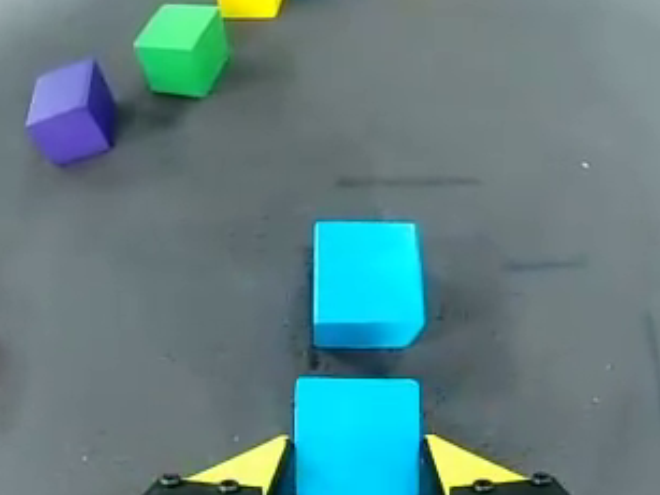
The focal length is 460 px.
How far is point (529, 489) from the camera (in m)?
0.076
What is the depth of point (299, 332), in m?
0.146
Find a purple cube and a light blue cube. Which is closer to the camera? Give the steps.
Purple cube: pixel (69, 125), depth: about 14.5 cm
Light blue cube: pixel (355, 427), depth: about 10.1 cm
Comparison: 10.1 < 14.5
Closer to the camera: light blue cube
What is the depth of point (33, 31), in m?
0.196
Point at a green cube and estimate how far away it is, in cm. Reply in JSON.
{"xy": [179, 46], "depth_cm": 15.3}
